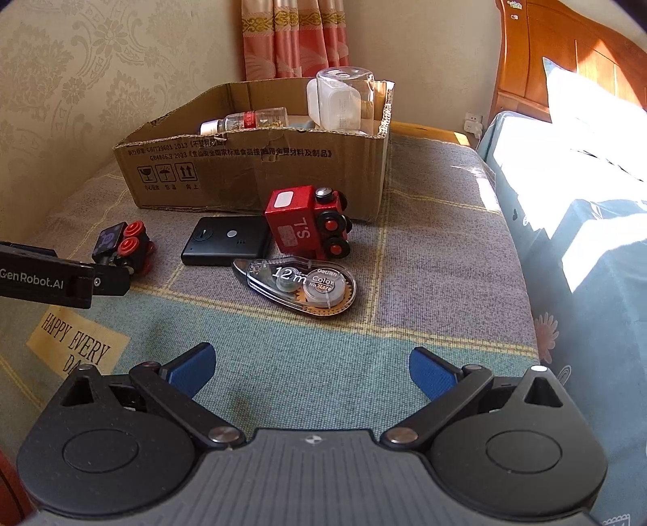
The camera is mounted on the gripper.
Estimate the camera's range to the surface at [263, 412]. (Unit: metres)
0.15 metres.
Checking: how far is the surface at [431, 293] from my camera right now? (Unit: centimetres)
19 centimetres.
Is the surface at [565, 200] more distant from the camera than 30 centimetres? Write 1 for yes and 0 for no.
1
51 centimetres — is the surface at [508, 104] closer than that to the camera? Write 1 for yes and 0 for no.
0
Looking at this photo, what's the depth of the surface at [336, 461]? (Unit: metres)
0.05 metres.
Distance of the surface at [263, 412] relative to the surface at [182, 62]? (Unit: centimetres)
71 centimetres.
